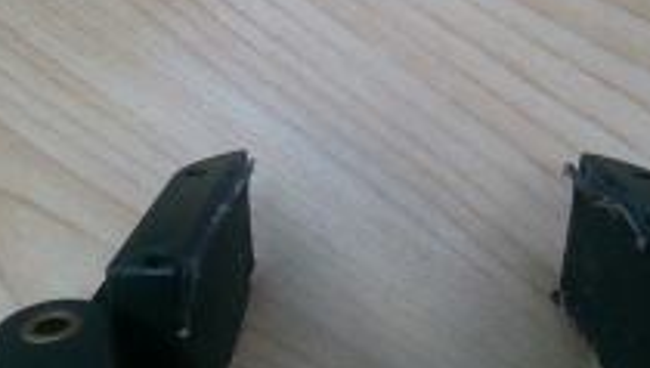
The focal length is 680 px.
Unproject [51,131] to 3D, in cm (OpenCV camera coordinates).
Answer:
(-5.1, -1.0, 12.5)

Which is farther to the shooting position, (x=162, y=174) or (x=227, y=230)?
(x=162, y=174)

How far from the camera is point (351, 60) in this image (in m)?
0.132

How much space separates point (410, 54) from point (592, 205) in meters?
0.060

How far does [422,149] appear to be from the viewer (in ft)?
0.398

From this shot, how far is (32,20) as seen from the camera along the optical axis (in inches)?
5.49

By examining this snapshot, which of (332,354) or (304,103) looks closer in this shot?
(332,354)

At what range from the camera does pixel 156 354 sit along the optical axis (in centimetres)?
7.1

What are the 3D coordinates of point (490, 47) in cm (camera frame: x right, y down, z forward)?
(3.3, -2.7, 13.3)

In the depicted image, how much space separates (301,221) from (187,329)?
4.7cm

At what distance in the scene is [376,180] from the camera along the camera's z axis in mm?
118

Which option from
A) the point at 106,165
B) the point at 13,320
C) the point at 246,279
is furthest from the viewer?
the point at 106,165

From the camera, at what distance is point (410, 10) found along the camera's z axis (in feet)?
0.453

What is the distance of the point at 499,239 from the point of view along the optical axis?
112 millimetres

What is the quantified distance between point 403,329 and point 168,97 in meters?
0.062

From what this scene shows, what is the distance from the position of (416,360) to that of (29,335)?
0.057 m

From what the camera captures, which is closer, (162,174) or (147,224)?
(147,224)

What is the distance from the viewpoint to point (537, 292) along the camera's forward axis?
107 mm

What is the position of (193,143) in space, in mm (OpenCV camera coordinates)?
(-24, -7, 123)

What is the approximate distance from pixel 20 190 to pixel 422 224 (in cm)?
7.1

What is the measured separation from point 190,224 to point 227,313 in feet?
0.045

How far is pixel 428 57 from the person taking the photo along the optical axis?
132 mm

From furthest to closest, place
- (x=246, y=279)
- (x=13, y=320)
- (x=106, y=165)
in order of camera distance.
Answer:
(x=106, y=165) > (x=246, y=279) > (x=13, y=320)
